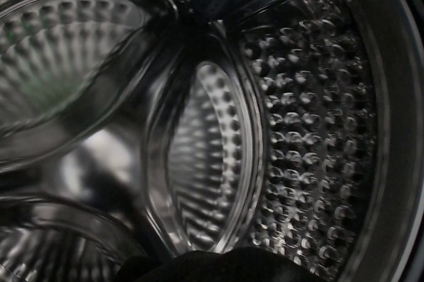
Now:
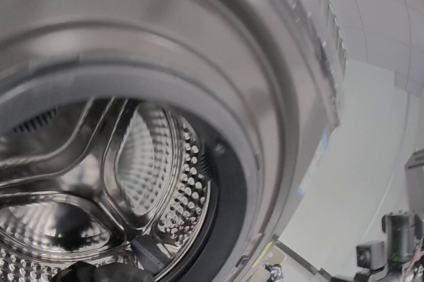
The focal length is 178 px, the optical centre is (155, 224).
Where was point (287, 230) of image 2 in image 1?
hidden
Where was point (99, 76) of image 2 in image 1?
moved
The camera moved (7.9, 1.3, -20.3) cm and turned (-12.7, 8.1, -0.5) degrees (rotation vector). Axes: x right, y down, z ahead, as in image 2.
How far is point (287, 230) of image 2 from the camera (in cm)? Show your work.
In image 1: hidden, so can't triangulate
Estimated depth ≈ 198.4 cm
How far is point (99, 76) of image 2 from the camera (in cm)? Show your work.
In image 1: it moved, so can't triangulate
Estimated depth ≈ 6.1 cm
